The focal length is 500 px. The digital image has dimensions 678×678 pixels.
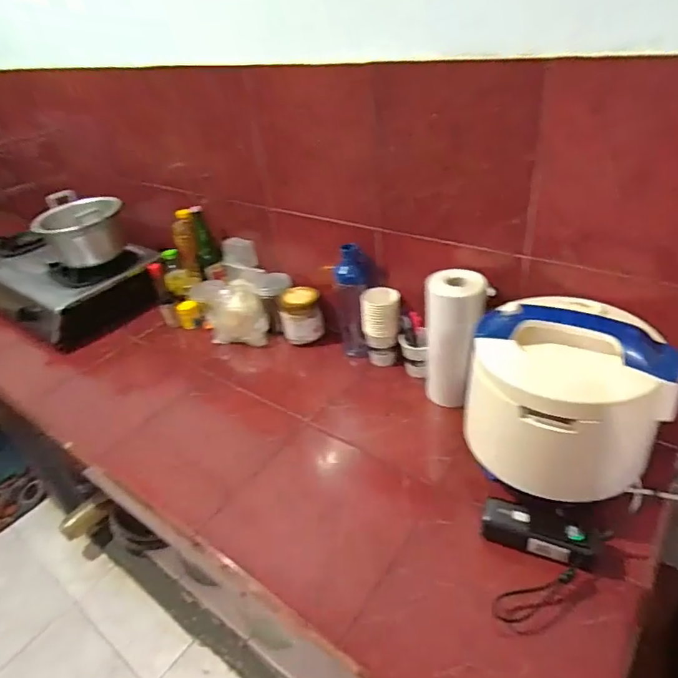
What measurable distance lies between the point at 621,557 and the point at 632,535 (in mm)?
74

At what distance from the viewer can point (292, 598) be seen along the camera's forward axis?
72.8 cm

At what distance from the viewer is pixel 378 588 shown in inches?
27.52

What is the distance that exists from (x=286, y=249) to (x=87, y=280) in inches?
24.26

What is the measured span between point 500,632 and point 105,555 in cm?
143.8

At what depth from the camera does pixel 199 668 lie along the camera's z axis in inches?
52.28

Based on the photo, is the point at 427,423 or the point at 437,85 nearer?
the point at 437,85

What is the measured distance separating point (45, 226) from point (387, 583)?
1.176 m

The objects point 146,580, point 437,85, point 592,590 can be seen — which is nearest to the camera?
point 592,590

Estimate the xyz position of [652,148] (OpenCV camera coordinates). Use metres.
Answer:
(0.423, -0.256, 0.671)

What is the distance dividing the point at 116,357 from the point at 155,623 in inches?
32.24

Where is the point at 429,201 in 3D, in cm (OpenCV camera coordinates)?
(16.5, -25.2, 91.0)

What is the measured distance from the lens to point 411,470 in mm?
888

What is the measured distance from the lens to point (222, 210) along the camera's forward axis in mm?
1270

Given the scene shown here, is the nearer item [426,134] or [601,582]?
[601,582]

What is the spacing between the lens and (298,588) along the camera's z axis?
0.735 meters

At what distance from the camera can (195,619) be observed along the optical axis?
1450mm

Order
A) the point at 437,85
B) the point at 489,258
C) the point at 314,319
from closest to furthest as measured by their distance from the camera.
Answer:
the point at 437,85
the point at 489,258
the point at 314,319

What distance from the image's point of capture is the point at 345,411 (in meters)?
1.043

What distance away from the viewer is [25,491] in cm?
188.0

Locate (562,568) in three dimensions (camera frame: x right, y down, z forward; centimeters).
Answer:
(31.3, 32.0, 69.5)

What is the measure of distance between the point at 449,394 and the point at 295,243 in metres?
0.496

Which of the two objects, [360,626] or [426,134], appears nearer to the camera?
[360,626]
